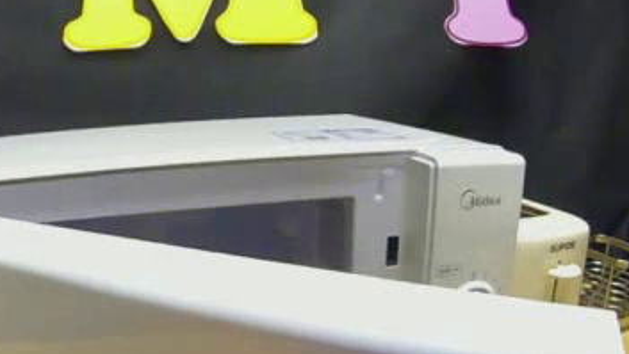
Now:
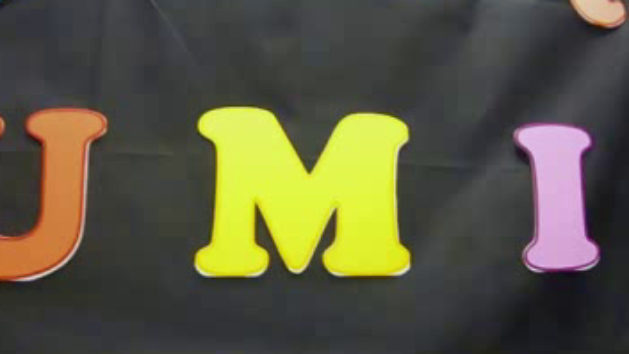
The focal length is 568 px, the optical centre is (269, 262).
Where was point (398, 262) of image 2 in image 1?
[303, 30]
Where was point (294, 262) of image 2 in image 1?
[182, 30]
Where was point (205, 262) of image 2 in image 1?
[76, 35]
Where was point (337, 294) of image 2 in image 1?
[236, 71]
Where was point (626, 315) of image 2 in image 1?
[559, 109]
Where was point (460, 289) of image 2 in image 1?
[376, 61]
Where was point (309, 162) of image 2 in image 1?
out of view
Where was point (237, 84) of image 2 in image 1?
out of view
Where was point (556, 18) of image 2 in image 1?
out of view
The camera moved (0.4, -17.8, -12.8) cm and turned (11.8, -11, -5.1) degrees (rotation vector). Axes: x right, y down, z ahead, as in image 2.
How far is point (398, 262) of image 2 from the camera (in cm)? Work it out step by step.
Same point in image 1: (303, 30)
Lens distortion: too large to triangulate
Depth ≈ 89.1 cm
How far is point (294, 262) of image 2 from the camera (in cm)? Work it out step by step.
Same point in image 1: (182, 30)
Lens distortion: too large to triangulate
Depth ≈ 85.9 cm
